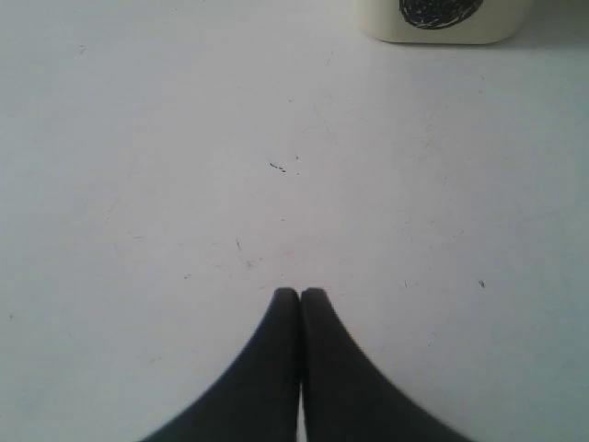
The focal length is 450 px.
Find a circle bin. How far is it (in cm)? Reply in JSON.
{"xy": [442, 23], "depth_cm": 39.1}
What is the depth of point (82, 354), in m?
0.23
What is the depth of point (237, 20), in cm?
47.4
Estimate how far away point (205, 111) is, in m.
0.37
